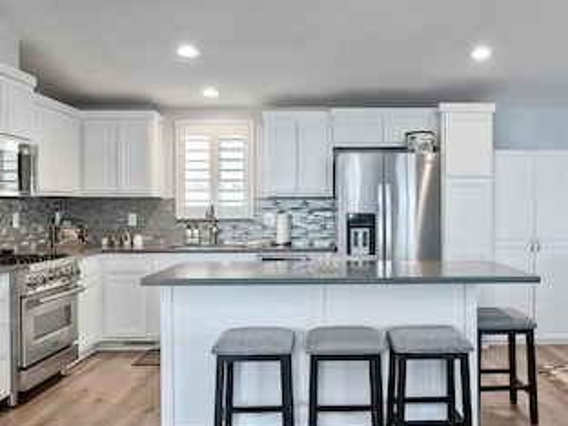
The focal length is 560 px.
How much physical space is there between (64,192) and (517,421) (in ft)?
13.7

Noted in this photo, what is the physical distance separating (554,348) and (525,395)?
4.97ft

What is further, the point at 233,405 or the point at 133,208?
the point at 133,208

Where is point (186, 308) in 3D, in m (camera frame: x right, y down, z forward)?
(-0.53, 0.53, 3.20)

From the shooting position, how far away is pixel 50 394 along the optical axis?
4.10m

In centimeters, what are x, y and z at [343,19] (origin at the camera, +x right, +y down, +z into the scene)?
(43, -138, 397)

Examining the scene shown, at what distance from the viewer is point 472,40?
4235 millimetres

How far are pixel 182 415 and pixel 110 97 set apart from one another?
11.8ft

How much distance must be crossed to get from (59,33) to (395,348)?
11.1 feet

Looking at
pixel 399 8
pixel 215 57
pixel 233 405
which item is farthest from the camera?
pixel 215 57

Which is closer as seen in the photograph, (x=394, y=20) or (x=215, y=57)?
(x=394, y=20)

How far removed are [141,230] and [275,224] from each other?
4.55 ft

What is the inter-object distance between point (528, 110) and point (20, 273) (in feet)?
16.1

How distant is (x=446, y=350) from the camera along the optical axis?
266 cm

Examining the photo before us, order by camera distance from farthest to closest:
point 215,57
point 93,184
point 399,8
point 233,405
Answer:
point 93,184 > point 215,57 > point 399,8 > point 233,405

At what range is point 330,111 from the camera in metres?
5.39

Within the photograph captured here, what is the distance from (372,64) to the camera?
4717 millimetres

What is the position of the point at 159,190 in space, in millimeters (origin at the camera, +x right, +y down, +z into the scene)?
(-1216, -227, 5726)

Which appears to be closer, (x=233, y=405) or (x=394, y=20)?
(x=233, y=405)

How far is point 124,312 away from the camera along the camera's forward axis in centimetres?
529

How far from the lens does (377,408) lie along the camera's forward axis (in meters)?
2.72

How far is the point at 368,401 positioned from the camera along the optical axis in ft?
10.3

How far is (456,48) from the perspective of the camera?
4350mm
